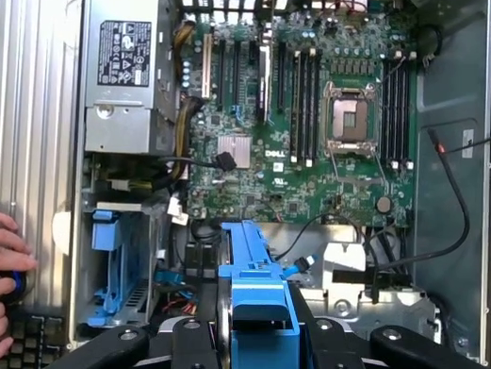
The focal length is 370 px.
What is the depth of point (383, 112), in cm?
50.6
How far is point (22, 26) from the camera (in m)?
0.541
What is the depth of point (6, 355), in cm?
49.2
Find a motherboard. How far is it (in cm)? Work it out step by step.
Pixel: (309, 95)
Edge pixels: (299, 12), (299, 222)
Apparent size = 222 − 12 = 210 px
Real size ≈ 28.8 cm
Depth = focal length × real size ÷ apparent size = 370 × 28.8 ÷ 210 = 50.7 cm
